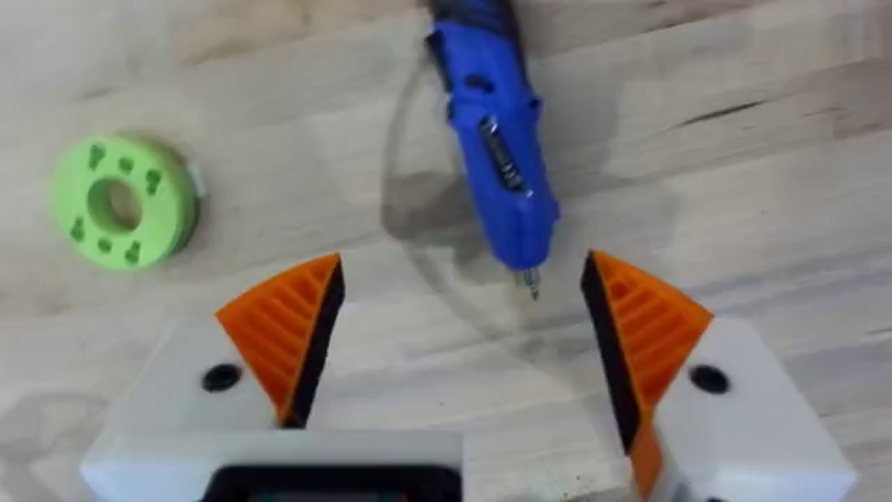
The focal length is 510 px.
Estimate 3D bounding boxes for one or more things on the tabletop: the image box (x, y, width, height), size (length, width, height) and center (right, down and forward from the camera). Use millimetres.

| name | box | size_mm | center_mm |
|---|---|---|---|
| green tape roll | [52, 135, 146, 136] | [91, 86, 21] | [-212, -33, 345] |

